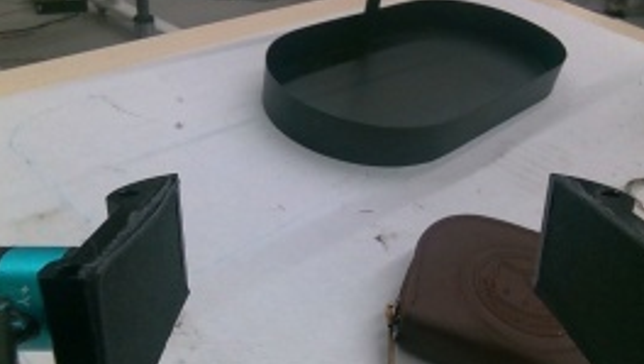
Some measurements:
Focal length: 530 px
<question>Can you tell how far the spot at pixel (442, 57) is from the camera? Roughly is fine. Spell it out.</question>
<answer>four hundred ninety-one millimetres</answer>
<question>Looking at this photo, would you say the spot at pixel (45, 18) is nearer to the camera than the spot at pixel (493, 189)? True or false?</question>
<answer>false</answer>
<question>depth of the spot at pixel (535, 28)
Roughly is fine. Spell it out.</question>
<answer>four hundred ninety-seven millimetres</answer>
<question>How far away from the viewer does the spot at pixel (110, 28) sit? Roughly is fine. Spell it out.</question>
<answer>one thousand nine hundred fifty millimetres</answer>
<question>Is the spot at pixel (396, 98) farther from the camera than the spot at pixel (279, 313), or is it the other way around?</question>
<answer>the spot at pixel (396, 98)</answer>
